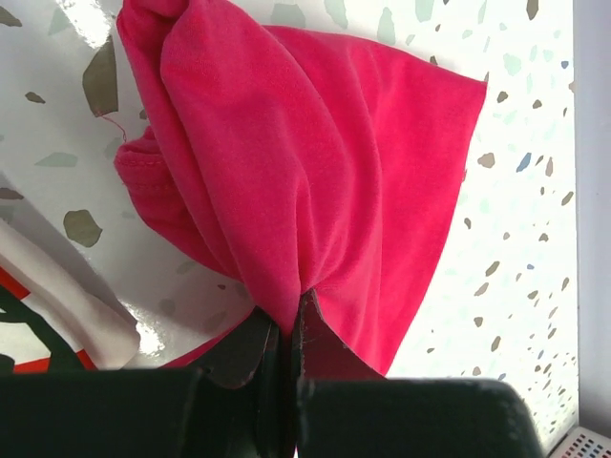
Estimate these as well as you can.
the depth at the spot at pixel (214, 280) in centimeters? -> roughly 21.6 centimetres
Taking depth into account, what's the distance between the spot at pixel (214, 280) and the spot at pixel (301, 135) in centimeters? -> roughly 11.0 centimetres
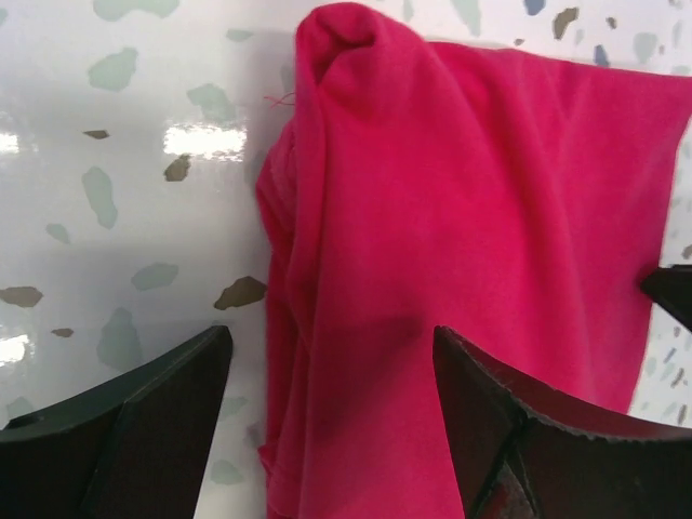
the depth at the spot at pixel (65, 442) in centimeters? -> roughly 6.1 centimetres
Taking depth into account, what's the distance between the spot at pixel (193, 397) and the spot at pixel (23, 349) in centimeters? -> roughly 5.8 centimetres
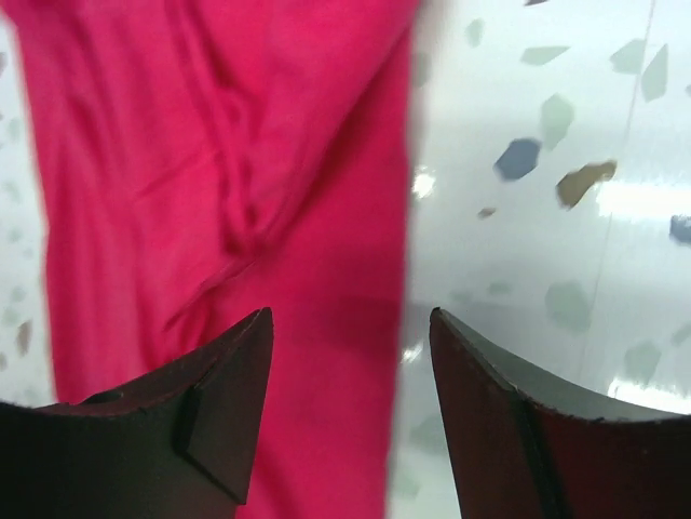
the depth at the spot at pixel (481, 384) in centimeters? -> roughly 8.8 centimetres
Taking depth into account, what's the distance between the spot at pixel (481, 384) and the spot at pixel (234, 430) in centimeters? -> roughly 5.8 centimetres
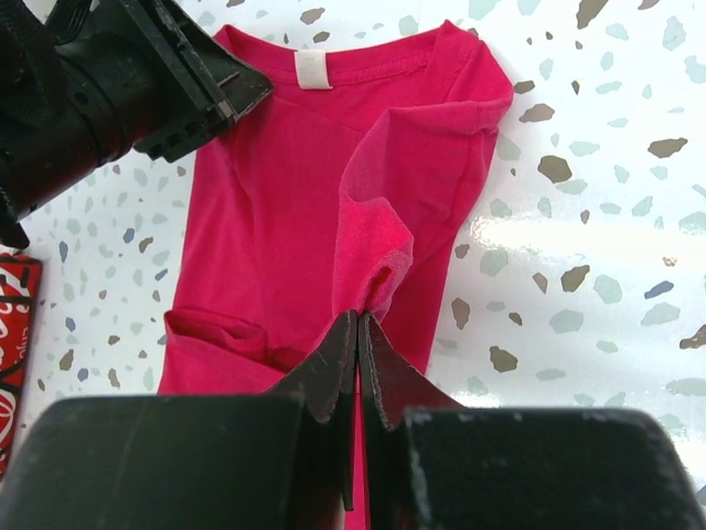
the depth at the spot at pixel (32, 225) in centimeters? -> roughly 44.8 centimetres
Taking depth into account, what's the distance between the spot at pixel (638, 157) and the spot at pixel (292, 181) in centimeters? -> roughly 23.3 centimetres
